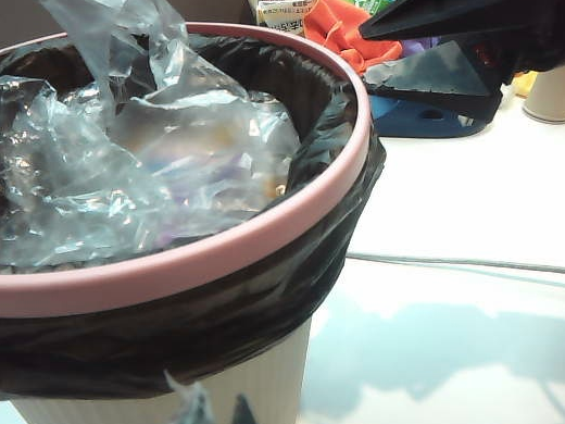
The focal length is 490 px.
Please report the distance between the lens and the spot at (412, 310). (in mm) 483 millimetres.
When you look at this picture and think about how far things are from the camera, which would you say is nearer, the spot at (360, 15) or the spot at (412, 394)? The spot at (412, 394).
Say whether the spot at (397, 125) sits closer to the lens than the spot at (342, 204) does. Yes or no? No.
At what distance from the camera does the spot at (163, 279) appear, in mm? 159 millimetres.
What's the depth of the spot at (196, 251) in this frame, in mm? 162 millimetres.
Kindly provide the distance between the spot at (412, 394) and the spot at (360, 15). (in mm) 655 millimetres.
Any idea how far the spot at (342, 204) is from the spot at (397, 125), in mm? 578 millimetres.
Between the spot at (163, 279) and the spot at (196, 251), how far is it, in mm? 14 millimetres.
